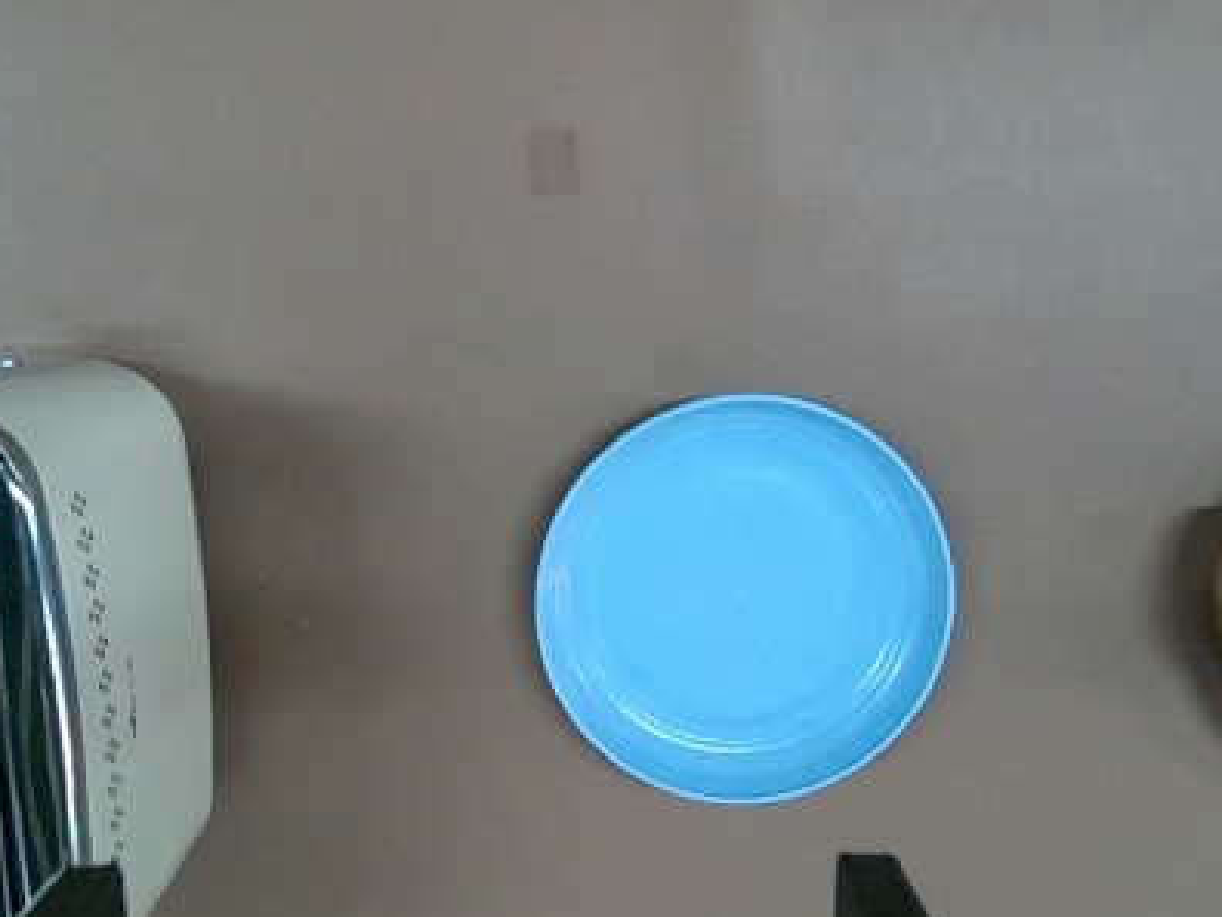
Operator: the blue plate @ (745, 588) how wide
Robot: 7.8 in.
